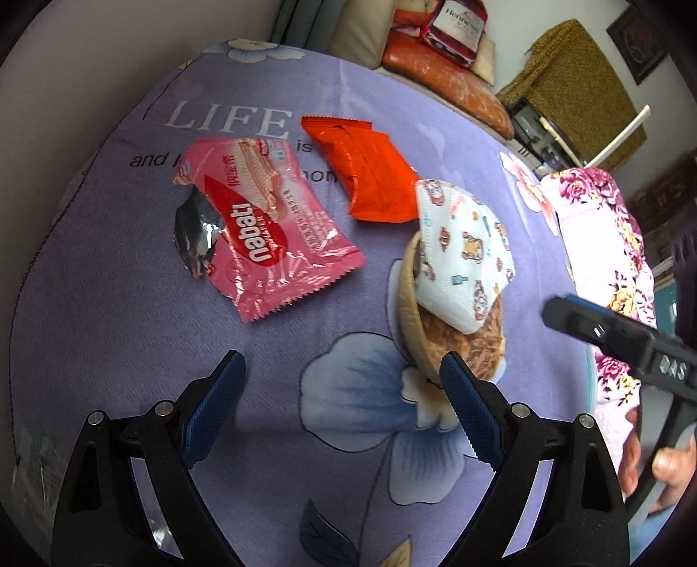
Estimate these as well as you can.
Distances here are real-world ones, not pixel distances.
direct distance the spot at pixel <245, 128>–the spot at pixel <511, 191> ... 32.1 cm
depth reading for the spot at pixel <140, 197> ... 12.3 cm
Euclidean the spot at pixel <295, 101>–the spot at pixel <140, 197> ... 15.7 cm
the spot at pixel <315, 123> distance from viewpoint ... 17.1 cm
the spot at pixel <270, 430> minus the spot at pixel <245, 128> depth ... -6.1 cm
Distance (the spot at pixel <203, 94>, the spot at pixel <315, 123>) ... 11.2 cm
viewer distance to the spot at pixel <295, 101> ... 19.8 cm
